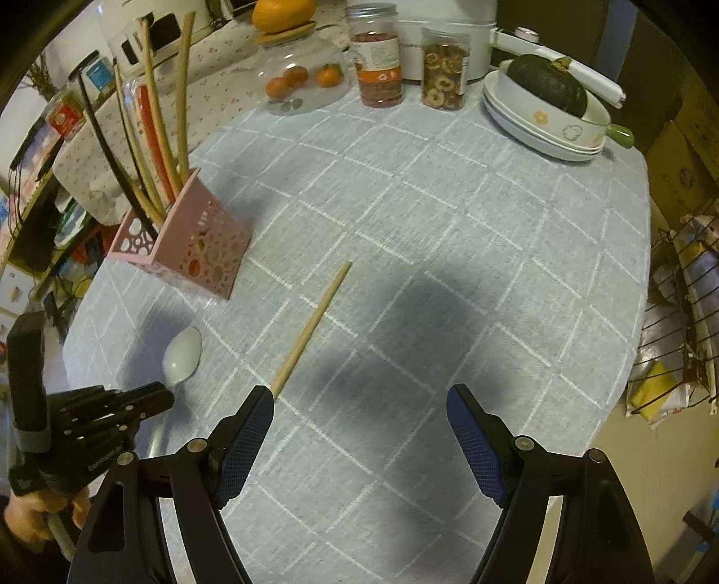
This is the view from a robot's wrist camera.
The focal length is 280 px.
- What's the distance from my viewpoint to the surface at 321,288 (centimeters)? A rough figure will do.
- Approximately 22 centimeters.
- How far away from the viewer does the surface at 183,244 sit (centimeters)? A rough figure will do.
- It's roughly 16 centimeters from the lens.
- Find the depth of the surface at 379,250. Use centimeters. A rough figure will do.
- That's 22 centimeters.
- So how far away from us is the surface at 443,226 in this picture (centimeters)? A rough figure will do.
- About 22 centimeters.
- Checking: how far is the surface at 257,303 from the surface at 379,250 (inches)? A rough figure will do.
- About 4 inches, straight-line.
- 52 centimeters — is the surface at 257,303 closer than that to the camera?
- yes
